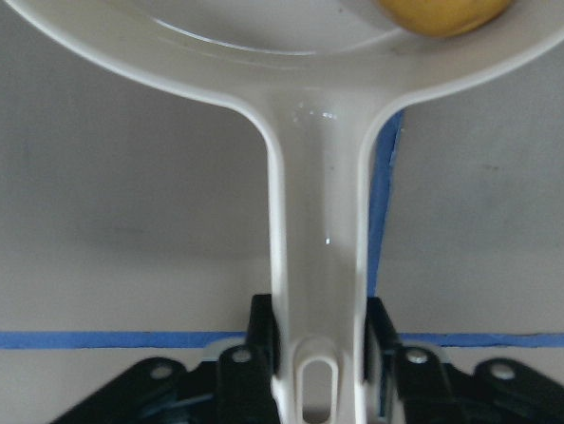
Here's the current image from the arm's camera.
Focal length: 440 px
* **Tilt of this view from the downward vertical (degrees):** 15°
